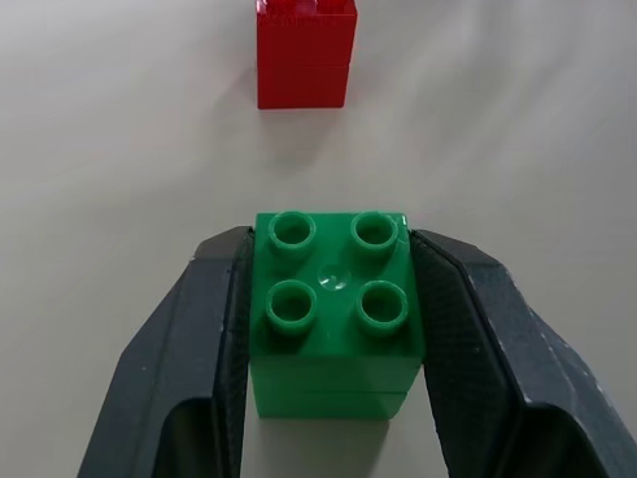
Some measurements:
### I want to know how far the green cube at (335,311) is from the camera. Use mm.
89 mm

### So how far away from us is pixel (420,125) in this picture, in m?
0.180 m

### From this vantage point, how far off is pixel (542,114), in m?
0.184 m

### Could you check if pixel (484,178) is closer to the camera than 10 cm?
No

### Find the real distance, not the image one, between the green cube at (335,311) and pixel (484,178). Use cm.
9.7 cm

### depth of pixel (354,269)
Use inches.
3.7 in

